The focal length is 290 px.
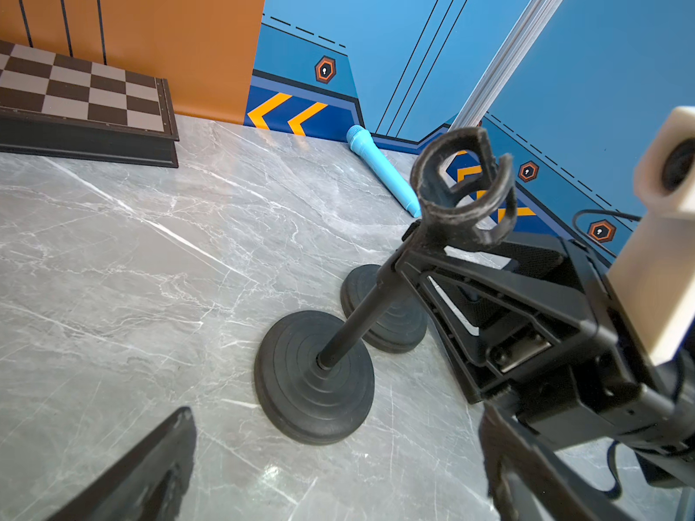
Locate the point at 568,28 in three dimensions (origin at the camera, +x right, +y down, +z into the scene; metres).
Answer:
(0.480, -0.472, 0.637)

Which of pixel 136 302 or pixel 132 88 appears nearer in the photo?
pixel 136 302

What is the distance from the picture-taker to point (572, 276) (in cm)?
14.6

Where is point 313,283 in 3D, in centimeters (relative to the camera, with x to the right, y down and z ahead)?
(-4.1, 2.5, 34.3)

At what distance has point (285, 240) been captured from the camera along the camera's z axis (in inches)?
14.51

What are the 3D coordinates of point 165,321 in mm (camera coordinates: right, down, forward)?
(-154, 49, 244)

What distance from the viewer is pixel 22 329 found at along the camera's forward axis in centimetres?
20.0

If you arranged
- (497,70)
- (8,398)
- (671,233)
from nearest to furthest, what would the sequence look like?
(671,233)
(8,398)
(497,70)

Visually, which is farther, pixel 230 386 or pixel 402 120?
pixel 402 120

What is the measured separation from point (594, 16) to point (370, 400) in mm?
833

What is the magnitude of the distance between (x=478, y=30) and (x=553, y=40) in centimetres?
17.2

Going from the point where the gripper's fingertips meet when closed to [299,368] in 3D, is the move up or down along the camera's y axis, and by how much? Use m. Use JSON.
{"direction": "down", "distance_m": 0.037}

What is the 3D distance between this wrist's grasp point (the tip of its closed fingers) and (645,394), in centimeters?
11.2

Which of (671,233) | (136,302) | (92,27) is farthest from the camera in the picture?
(92,27)

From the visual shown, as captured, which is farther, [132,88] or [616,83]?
[616,83]

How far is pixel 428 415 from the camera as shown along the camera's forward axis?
0.296 meters

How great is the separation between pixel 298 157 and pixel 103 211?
0.305m

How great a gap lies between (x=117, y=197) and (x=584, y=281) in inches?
15.66

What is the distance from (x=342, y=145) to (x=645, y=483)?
66.1cm

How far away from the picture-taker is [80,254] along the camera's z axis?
0.249m

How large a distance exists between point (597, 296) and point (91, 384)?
305 mm

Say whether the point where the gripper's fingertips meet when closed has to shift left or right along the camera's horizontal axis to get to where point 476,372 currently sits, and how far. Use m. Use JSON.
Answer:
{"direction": "right", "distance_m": 0.071}

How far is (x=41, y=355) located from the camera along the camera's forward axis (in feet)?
0.642

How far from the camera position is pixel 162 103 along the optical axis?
38.1 cm

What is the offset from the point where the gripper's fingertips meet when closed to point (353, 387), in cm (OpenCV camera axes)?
(0.7, 5.5, 16.3)

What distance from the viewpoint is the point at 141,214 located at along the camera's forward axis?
0.301 m

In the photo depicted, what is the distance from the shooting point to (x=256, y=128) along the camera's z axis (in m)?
0.520
